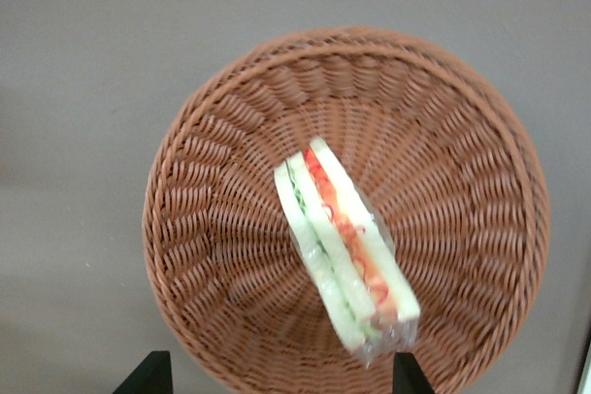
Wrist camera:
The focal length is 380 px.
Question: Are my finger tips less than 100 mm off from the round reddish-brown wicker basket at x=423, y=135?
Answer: No.

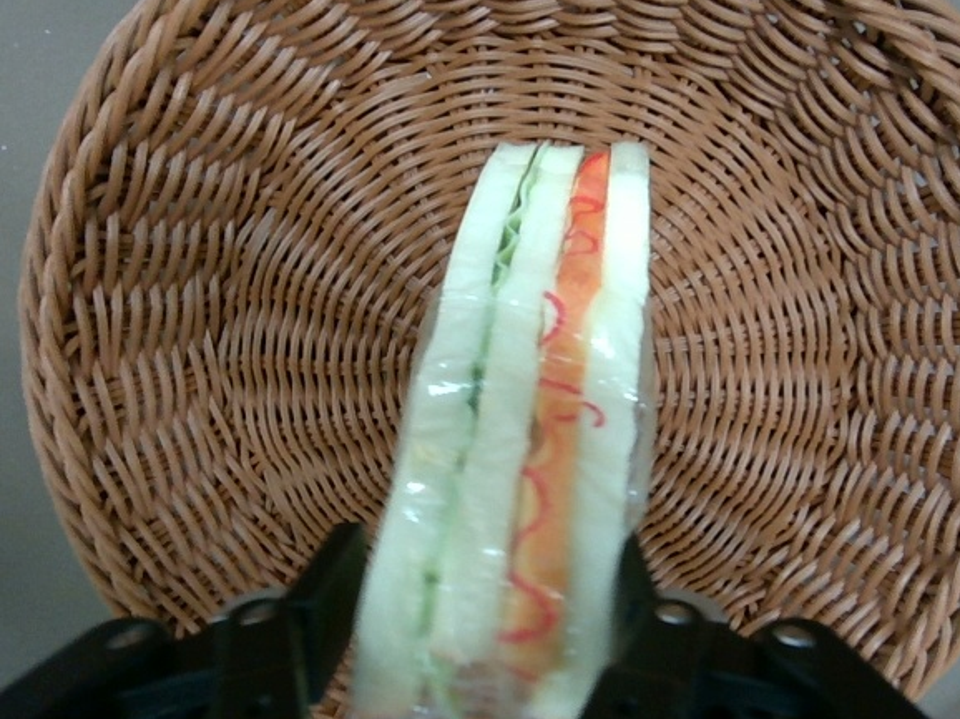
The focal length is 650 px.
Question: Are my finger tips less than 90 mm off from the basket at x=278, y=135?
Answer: No.

